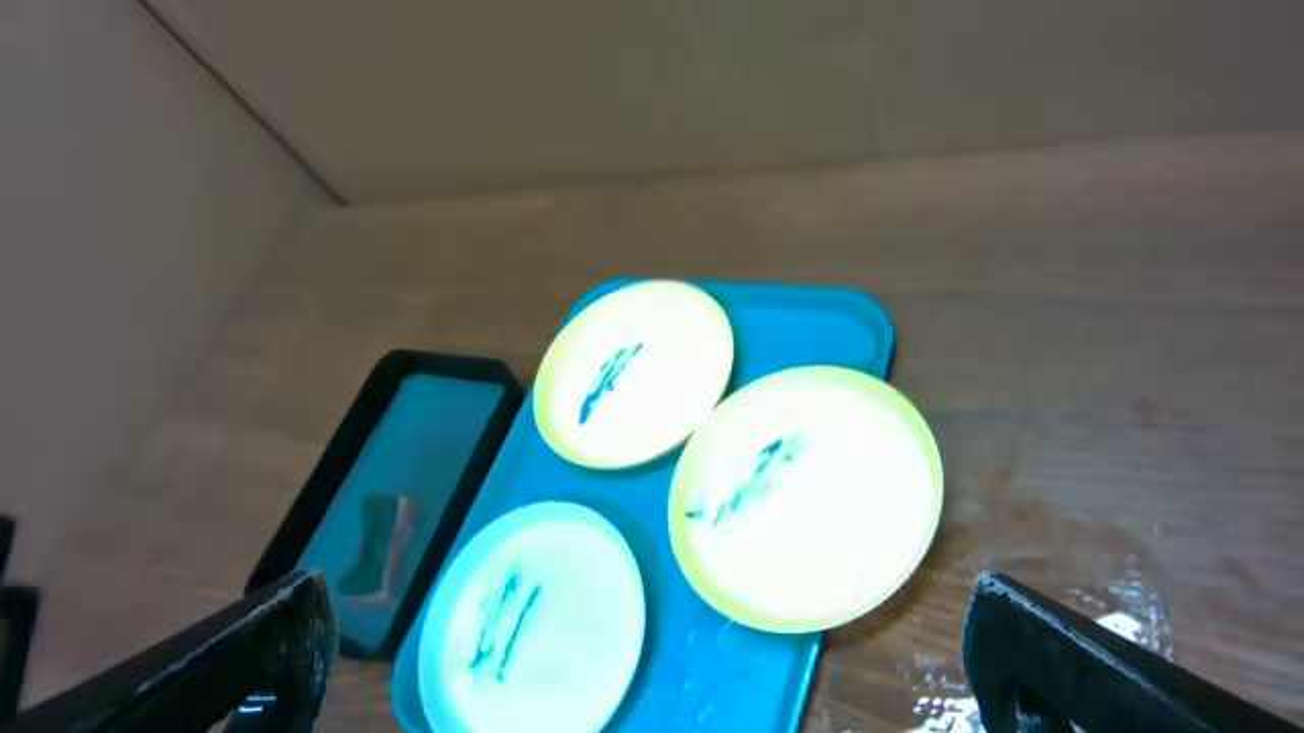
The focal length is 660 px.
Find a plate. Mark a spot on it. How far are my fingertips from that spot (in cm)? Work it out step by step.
Where the fingertips would meet: at (644, 606), depth ≈ 9.5 cm
Plate: at (807, 471), depth ≈ 45.8 cm
Ahead = object depth − fingertip depth = 45.8 − 9.5 = 36.3 cm
Right of the fingertips ≈ 11.2 cm
Down from the fingertips ≈ 4.0 cm
Straight-line distance = √(ahead² + right² + down²) = √(36.3² + 11.2² + 4.0²) = 38.2 cm
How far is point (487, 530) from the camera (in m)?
0.536
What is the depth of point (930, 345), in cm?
48.6
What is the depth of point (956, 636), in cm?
37.6
